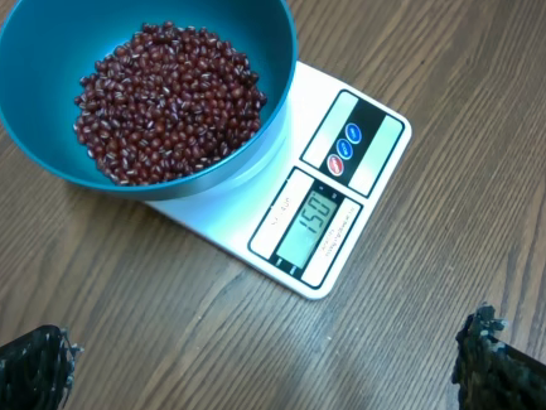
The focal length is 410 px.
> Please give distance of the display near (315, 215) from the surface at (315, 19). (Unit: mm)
184 millimetres
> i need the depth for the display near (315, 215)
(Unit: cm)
28.0 centimetres
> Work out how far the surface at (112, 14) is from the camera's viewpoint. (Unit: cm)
27.7 centimetres
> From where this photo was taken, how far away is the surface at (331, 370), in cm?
26.5 centimetres
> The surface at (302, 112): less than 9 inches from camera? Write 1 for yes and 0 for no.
0
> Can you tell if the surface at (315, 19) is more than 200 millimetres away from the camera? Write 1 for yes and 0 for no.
1
